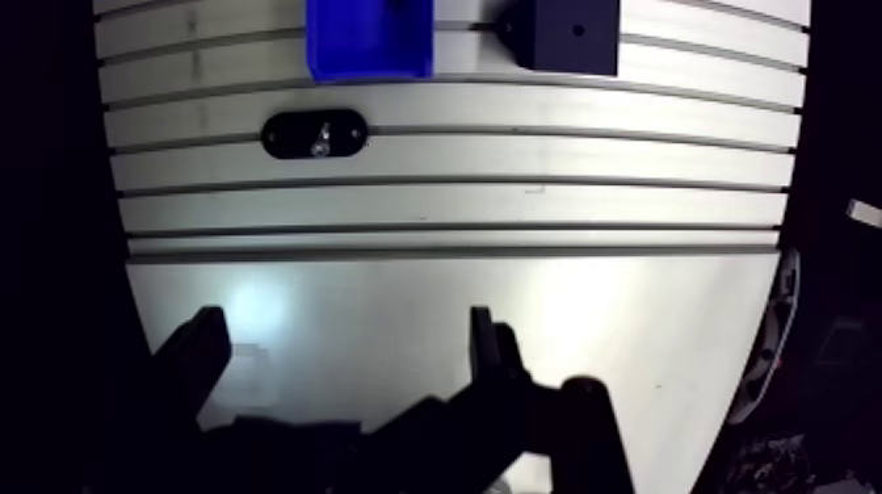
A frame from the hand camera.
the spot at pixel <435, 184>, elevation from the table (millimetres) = 0
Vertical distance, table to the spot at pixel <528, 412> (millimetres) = 387
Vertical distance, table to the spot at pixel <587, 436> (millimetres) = 406
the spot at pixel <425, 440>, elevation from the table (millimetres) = 409
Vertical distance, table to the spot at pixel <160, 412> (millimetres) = 404
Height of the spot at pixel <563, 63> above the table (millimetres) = 72
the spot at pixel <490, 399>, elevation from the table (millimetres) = 393
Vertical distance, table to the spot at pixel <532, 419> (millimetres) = 388
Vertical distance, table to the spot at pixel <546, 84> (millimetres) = 0
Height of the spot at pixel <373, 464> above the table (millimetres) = 417
